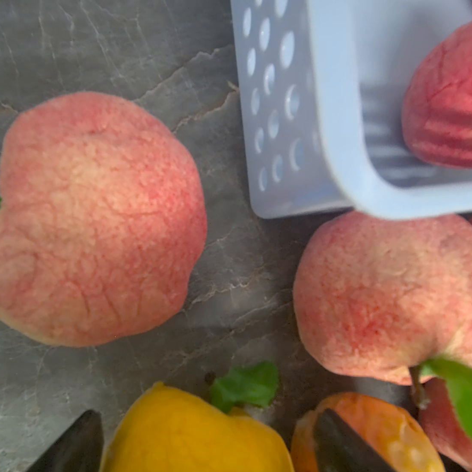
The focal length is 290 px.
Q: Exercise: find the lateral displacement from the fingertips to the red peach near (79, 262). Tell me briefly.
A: From here, 3.2 centimetres left.
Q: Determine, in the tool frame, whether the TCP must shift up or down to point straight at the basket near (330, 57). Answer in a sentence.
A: The gripper should go up.
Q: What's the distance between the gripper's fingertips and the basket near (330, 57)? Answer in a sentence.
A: It measures 10.0 centimetres.
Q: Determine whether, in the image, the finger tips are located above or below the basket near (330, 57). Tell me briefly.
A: The finger tips appear below the basket near (330, 57) in the image.
